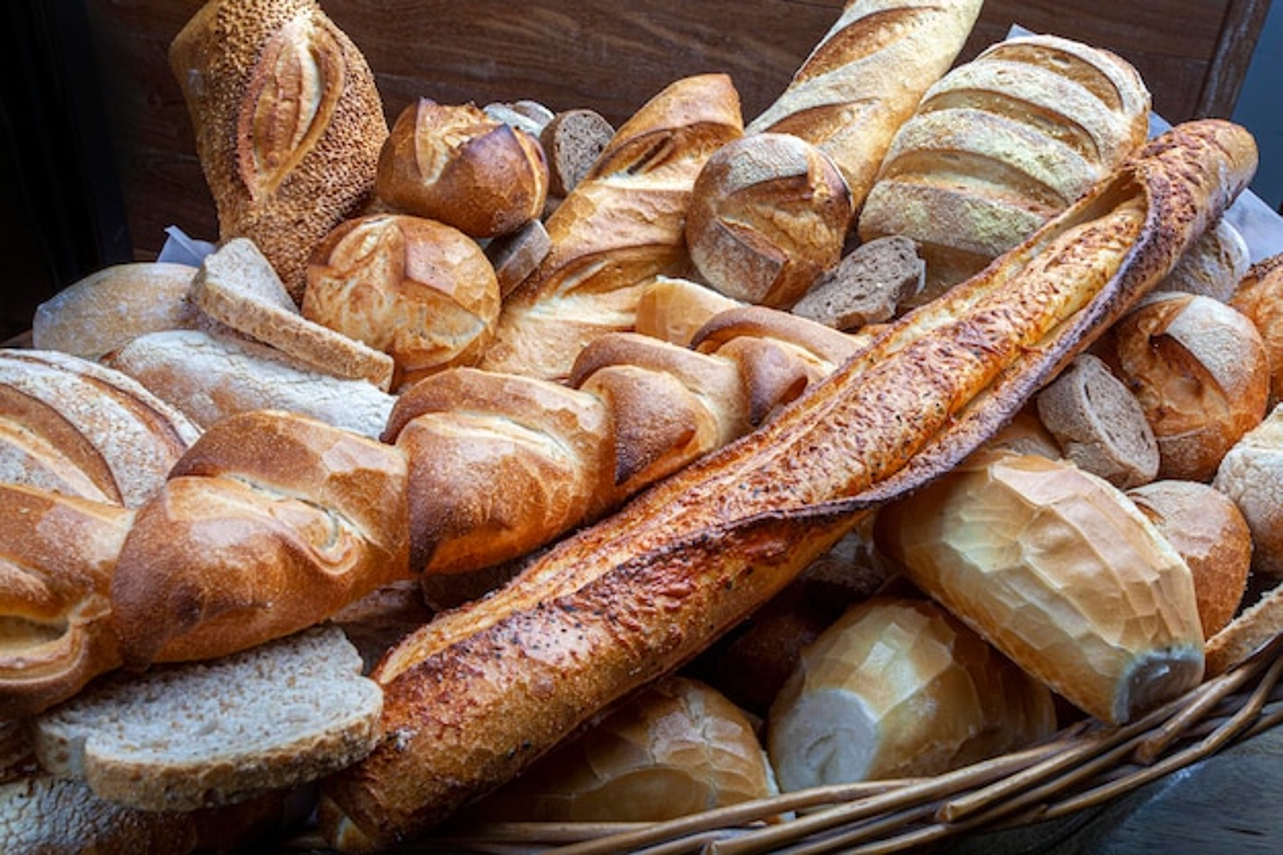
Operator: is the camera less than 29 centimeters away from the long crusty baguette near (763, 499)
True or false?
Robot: False.
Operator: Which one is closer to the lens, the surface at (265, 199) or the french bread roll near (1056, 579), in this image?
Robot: It's the french bread roll near (1056, 579).
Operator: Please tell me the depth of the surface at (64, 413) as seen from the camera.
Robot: It's roughly 63.0 centimeters from the lens.
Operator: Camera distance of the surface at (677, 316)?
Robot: 80.2 centimeters.
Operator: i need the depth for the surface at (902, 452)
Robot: 63.2 centimeters or so.
